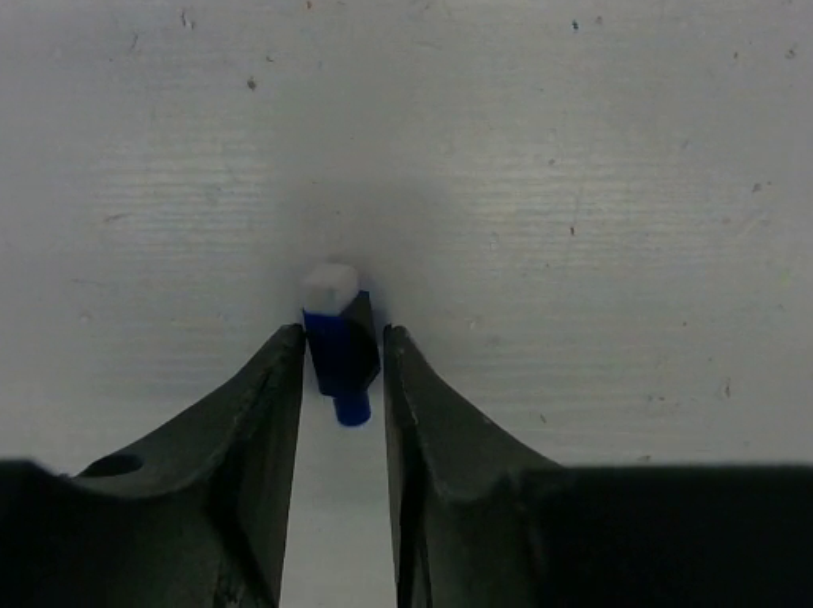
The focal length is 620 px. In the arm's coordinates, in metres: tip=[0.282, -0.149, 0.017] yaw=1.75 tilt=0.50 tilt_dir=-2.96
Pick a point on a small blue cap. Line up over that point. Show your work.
Small blue cap: pixel (352, 409)
Spot straight below the gripper: (351, 334)
Error right in the picture ~ 0.001 m
Error up in the picture ~ -0.017 m
Picture right, in the arm's axes = (cos(yaw), sin(yaw)) = (cos(1.75), sin(1.75)) = (-0.178, 0.984)
Picture up, in the arm's axes = (-sin(yaw), cos(yaw)) = (-0.984, -0.178)
Move = error right * picture right + error up * picture up = 0.001 * (-0.178, 0.984) + (-0.017) * (-0.984, -0.178) = (0.017, 0.004) m
Target = tip + move = (0.282, -0.149) + (0.017, 0.004) = (0.299, -0.145) m
Distance to move = sqrt(0.017**2 + 0.004**2) = 0.017 m
Lined up to begin with (within 0.02 m)? 0.017 < 0.02, so yes
